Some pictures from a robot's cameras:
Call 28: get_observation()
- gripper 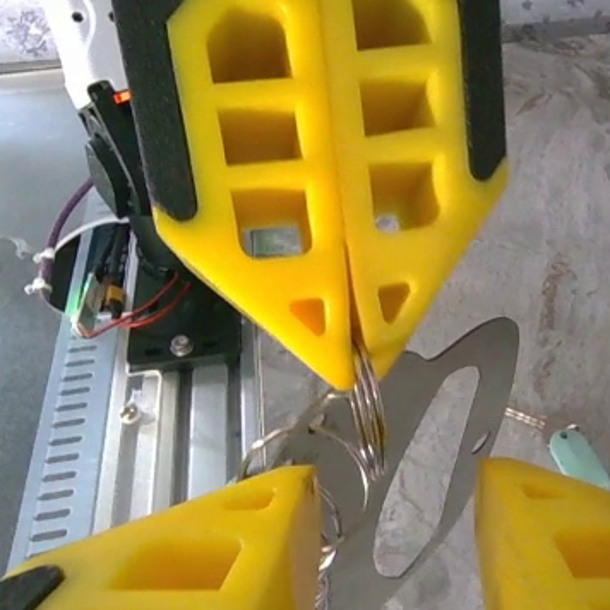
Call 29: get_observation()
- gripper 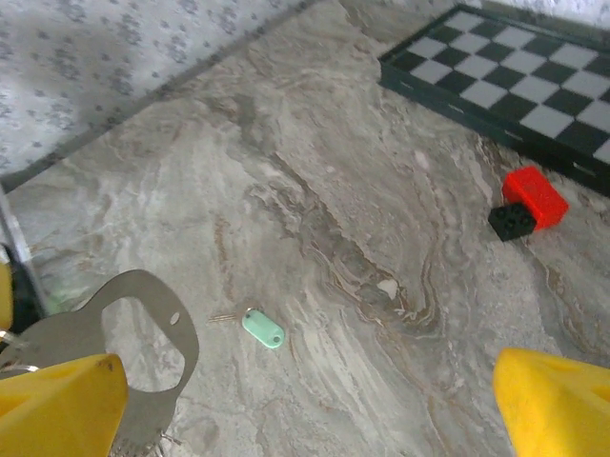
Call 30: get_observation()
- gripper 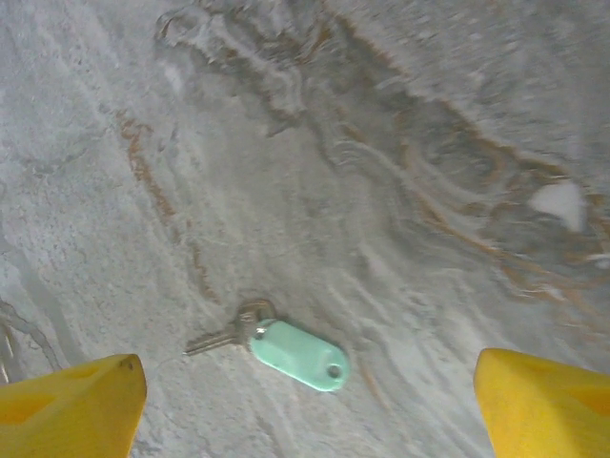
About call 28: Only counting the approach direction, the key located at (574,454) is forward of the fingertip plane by 214 mm.
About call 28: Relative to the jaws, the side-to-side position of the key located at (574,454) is 101 mm to the right.
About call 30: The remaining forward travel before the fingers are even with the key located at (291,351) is 65 mm.
